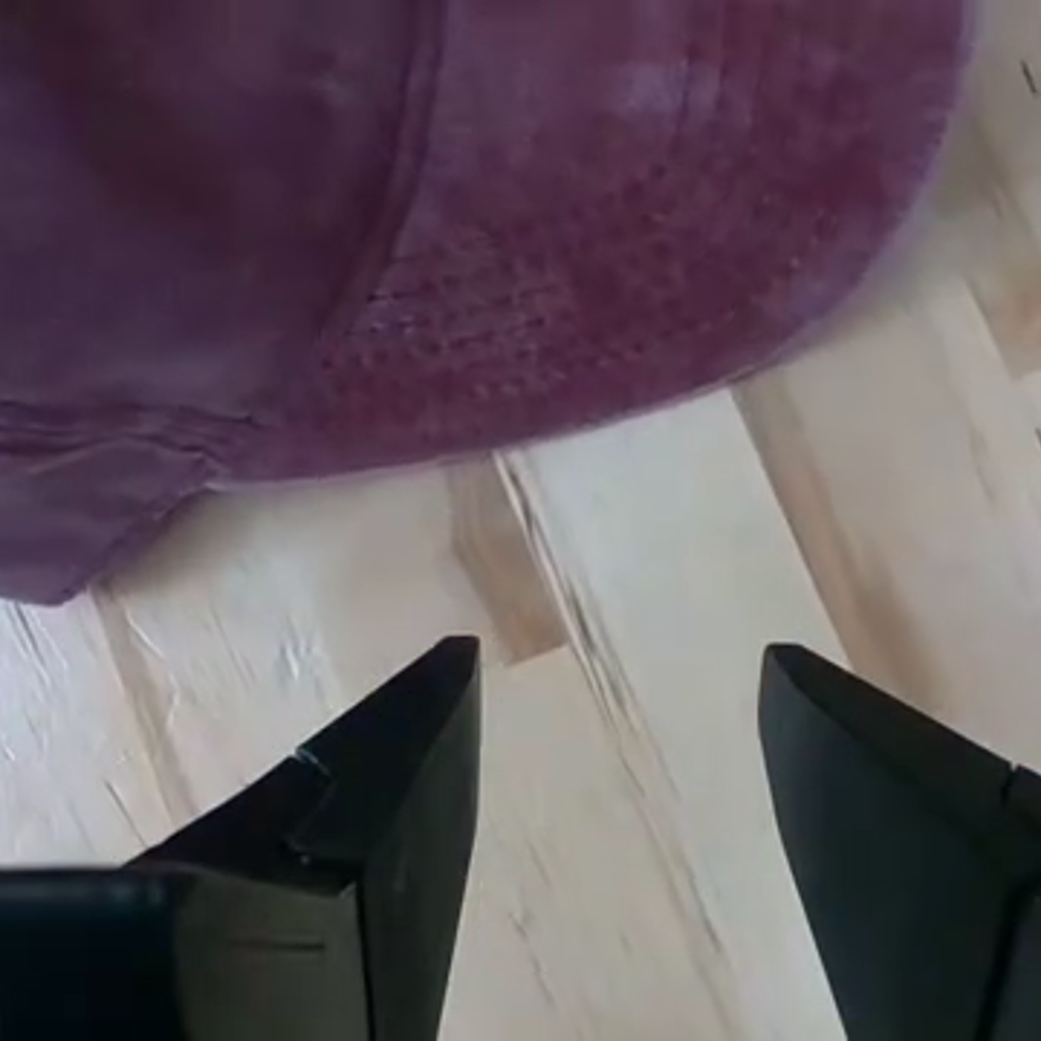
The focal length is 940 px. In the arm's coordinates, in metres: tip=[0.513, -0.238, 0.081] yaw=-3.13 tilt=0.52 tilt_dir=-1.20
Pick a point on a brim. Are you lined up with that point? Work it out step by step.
Brim: at (686, 143)
Spot straight below the gripper: (682, 678)
Error right in the picture ≈ 0.004 m
Error up in the picture ≈ 0.092 m
Picture right, in the arm's axes = (cos(yaw), sin(yaw)) = (cos(-3.13), sin(-3.13)) = (-1.000, -0.012)
Picture up, in the arm's axes = (-sin(yaw), cos(yaw)) = (0.012, -1.000)
Move = error right × picture right + error up × picture up = 0.004 × (-1.000, -0.012) + 0.092 × (0.012, -1.000) = (-0.003, -0.092) m
Goal = tip + move = (0.513, -0.238) + (-0.003, -0.092) = (0.510, -0.330) m
Distance to move = √((-0.003)² + (-0.092)²) = 0.092 m
Lined up (within 0.02 m)? 0.092 ≥ 0.02, so no
